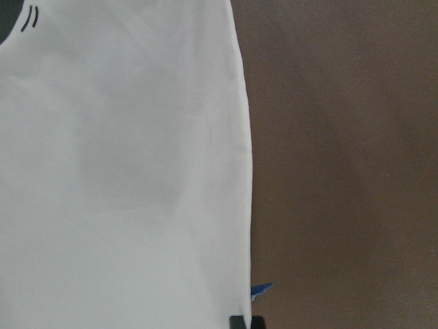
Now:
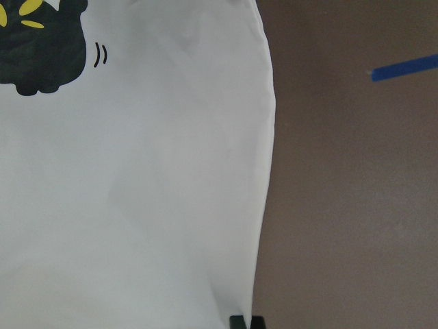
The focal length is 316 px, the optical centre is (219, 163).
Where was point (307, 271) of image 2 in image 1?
out of view
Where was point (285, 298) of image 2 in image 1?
out of view
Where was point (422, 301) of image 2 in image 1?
out of view
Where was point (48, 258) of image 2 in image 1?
out of view
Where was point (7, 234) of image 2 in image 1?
out of view
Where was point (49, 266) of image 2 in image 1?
out of view
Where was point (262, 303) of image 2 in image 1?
out of view
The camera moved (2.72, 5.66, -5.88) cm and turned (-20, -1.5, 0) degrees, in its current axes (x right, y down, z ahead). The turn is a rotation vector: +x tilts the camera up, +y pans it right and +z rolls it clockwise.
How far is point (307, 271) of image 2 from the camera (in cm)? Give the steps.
Match in image 1: out of view, so can't triangulate
Estimated depth: about 31.5 cm
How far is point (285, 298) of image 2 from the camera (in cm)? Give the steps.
Match in image 1: out of view, so can't triangulate
Estimated depth: about 32.7 cm
